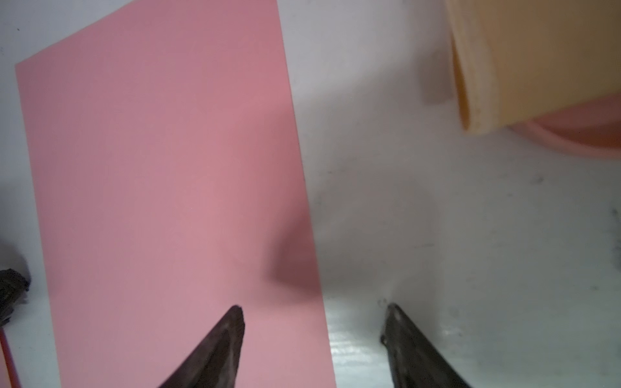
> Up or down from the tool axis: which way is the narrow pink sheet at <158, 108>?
Move up.
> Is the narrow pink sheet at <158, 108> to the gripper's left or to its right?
For the narrow pink sheet at <158, 108>, it's left.
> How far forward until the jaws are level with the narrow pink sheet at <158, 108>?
Looks like 68 millimetres.
